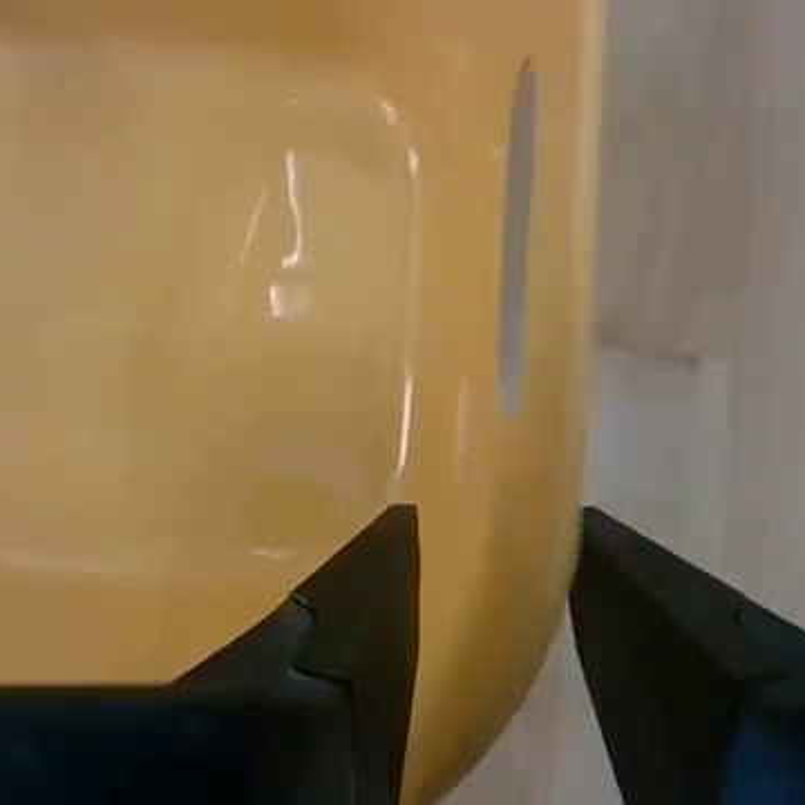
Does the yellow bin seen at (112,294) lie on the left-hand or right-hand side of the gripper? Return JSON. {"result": "left"}
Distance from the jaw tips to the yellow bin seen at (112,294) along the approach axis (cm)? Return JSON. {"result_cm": 9.8}
